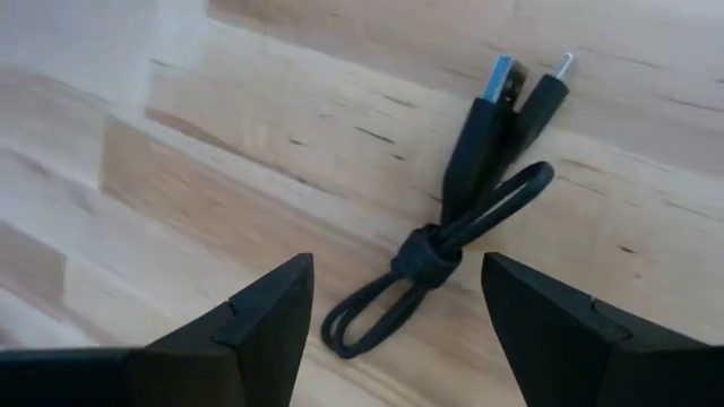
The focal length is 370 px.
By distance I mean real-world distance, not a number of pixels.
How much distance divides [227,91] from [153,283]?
4.24 inches

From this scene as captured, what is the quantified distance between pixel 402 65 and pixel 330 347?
0.115m

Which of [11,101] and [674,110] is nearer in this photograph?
[674,110]

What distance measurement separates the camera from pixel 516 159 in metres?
0.117

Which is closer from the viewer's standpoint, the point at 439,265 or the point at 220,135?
the point at 439,265

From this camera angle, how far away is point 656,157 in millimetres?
108

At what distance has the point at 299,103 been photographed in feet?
0.466

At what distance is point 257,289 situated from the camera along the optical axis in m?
0.079

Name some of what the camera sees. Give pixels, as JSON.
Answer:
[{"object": "black usb cable", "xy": [464, 239]}]

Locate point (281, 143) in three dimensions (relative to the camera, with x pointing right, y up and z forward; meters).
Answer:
(-0.035, 0.025, 0.148)

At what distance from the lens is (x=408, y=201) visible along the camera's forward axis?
0.444ft

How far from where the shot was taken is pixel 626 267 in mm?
117

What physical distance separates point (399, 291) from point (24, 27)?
22.3 centimetres

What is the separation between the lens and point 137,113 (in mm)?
168

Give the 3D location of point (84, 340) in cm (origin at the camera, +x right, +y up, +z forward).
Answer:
(-16.8, -8.1, 21.4)

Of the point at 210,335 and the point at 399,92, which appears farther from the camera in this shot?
the point at 399,92

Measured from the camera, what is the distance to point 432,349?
0.144 meters

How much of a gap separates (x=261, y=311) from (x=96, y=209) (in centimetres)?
17.2
